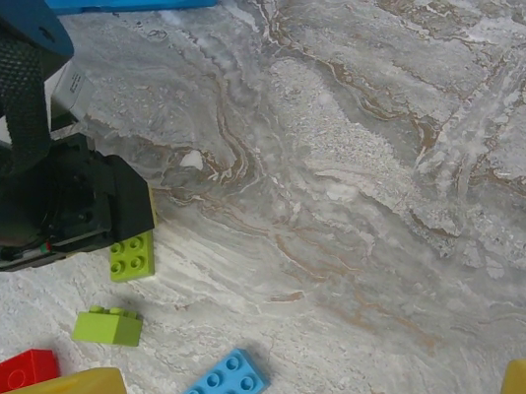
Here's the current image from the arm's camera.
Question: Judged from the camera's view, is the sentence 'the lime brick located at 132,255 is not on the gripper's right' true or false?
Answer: true

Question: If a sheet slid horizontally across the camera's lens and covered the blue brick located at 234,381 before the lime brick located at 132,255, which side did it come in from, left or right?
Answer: right

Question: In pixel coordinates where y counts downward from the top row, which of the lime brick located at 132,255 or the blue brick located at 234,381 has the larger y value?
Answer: the blue brick

